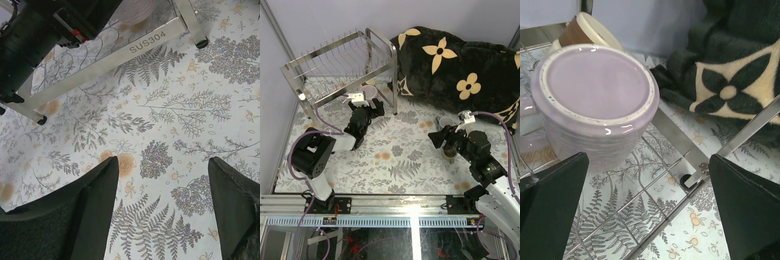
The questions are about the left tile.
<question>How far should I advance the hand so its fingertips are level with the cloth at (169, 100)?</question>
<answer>9.3 inches</answer>
